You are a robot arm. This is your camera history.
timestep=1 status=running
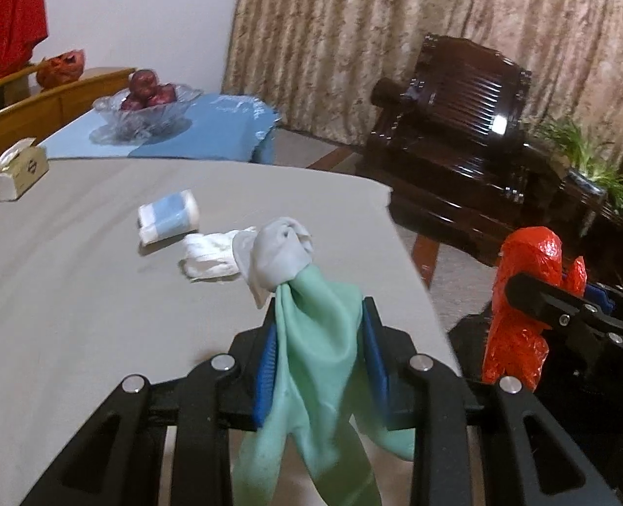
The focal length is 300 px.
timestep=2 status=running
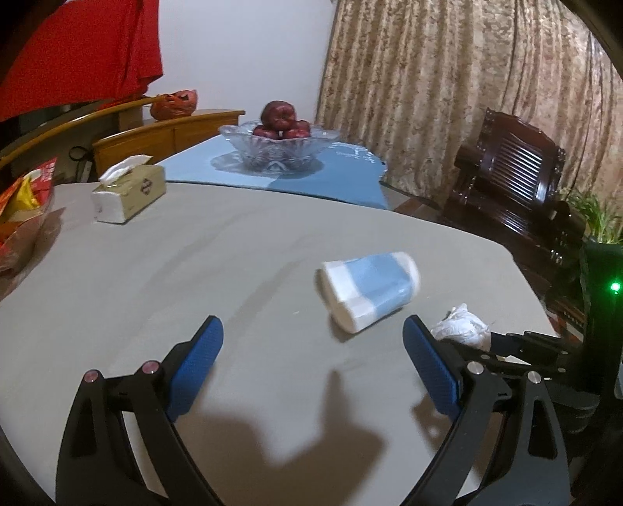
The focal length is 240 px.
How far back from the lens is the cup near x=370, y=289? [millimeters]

196 millimetres

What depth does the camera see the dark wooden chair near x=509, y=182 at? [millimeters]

1191 millimetres

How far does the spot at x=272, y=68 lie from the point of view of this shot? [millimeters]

1457 millimetres

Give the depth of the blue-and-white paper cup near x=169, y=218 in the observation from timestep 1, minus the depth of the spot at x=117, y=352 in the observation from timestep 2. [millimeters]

181 millimetres

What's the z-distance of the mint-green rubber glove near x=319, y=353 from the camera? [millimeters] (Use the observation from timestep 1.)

102 millimetres

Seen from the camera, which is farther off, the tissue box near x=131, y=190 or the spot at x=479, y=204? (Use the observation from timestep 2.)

the spot at x=479, y=204

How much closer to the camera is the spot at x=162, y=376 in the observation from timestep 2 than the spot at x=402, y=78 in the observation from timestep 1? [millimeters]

1646 millimetres

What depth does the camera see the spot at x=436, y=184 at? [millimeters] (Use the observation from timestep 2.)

1823 millimetres

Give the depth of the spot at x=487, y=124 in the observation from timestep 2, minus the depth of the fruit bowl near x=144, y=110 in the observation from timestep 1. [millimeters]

679 millimetres

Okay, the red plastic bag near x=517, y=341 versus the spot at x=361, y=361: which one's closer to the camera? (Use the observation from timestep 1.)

the spot at x=361, y=361

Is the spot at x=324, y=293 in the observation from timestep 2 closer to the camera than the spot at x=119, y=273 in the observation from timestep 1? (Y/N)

Y

